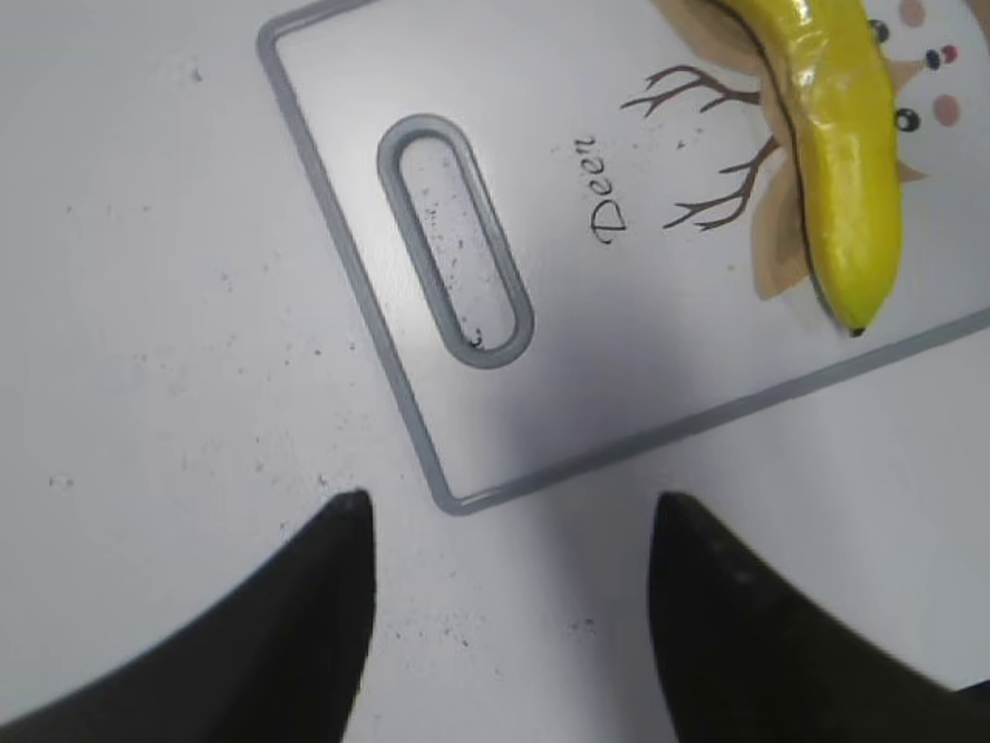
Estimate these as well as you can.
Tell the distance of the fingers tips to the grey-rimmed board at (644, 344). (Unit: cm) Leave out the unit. 21.1
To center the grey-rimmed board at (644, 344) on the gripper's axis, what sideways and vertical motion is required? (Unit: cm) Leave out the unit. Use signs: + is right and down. (5.7, 3.8)
